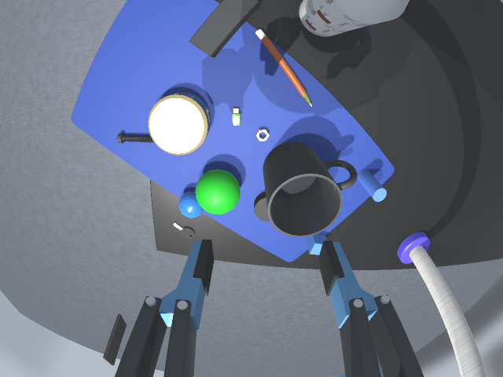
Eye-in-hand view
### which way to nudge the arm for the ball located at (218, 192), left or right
left

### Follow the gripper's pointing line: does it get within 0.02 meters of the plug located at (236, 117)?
no

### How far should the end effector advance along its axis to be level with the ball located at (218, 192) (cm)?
16.7 centimeters

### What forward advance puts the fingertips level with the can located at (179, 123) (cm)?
19.1 centimeters

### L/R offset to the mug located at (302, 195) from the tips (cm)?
7.1 centimeters to the right

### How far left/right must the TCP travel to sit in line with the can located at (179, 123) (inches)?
4.2 inches to the left

